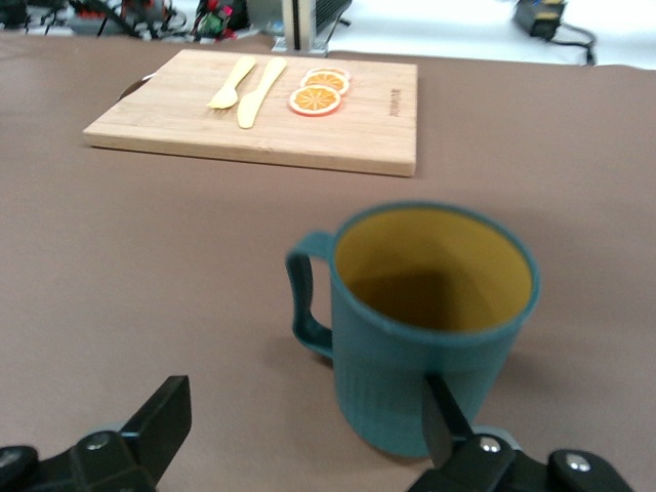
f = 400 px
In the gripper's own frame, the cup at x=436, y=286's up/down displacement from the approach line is 0.042 m up.
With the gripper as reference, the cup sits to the right.
